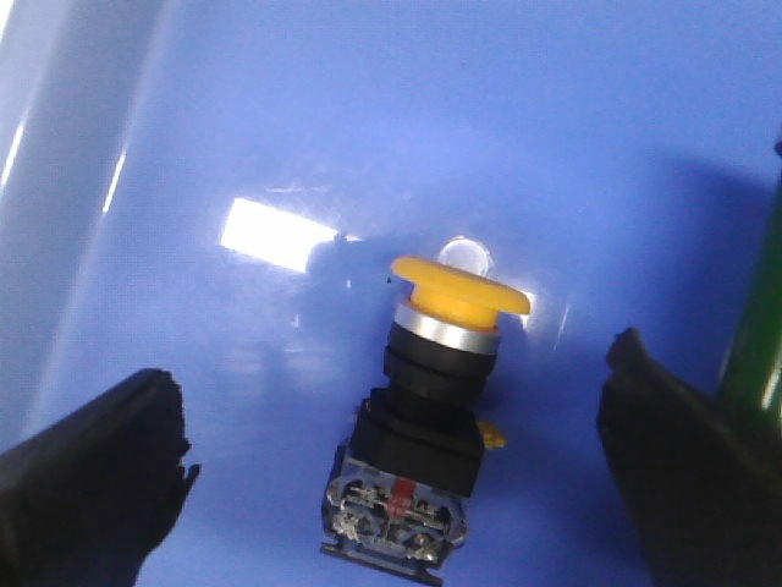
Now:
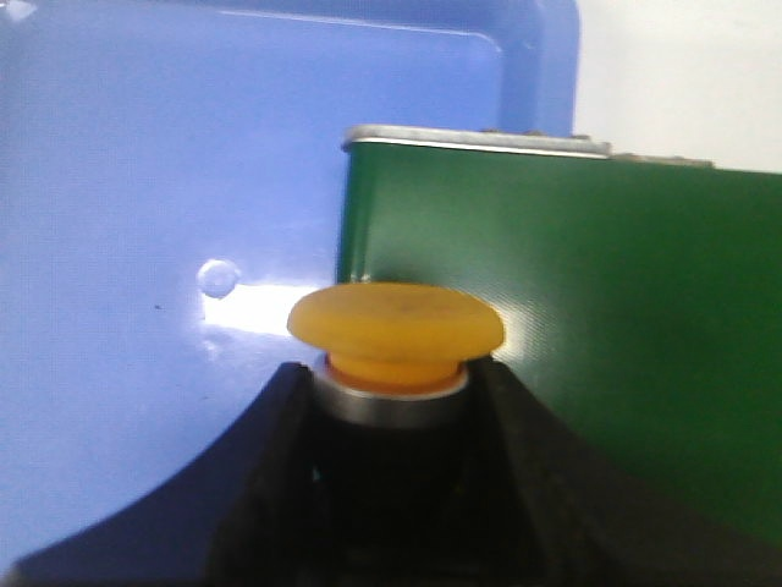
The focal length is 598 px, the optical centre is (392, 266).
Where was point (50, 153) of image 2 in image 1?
[286, 32]
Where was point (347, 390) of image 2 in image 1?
moved
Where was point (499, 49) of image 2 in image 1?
out of view
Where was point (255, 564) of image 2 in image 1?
on the gripper
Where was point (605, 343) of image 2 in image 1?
out of view
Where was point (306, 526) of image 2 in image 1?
on the gripper
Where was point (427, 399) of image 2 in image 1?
moved
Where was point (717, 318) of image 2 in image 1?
out of view
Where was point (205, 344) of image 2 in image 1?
hidden
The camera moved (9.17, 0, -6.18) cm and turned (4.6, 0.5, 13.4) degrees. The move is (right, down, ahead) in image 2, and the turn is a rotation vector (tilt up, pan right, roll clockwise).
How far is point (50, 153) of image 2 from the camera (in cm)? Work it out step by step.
In image 1: (286, 32)
Lens distortion: small
Without the rotation = (286, 32) rotated by (-4.6, -0.5, -13.4) degrees = (239, 115)
Disparity in x = 239 - 50 = 189 px
Pixels from centre = 239 - 392 = -153 px
Depth = (focal length * move right - pixels from centre * move ahead) / disparity = (598 * 9.17 - (-153) * (-6.18)) / 189 = (5483.66 - 945.54) / 189 = 4538.12 / 189 = 24.0 cm
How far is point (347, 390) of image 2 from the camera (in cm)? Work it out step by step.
In image 1: it moved, so can't triangulate
Depth by eye ≈ 10.5 cm
